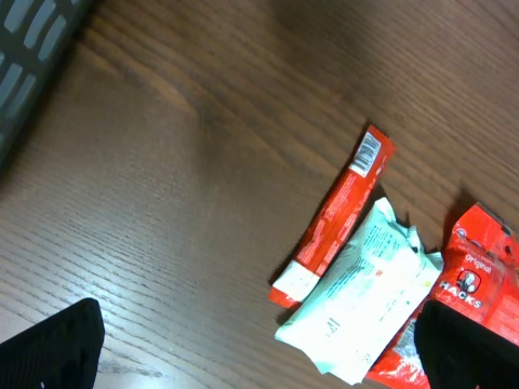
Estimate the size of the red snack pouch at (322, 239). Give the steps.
True span ≈ 15.4 cm
Edge pixels: (283, 305), (386, 136)
Apparent span = √((386 - 283)² + (305 - 136)²) = 198 px
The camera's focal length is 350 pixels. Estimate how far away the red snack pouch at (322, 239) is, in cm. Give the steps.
Depth = focal length × true span / apparent span = 350 × 15.4 / 198 = 27.2 cm
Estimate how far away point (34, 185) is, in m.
0.237
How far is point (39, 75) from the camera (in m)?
0.195
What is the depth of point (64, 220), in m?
0.242
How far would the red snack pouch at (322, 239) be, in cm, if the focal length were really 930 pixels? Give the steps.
Depth = focal length × true span / apparent span = 930 × 15.4 / 198 = 72.3 cm
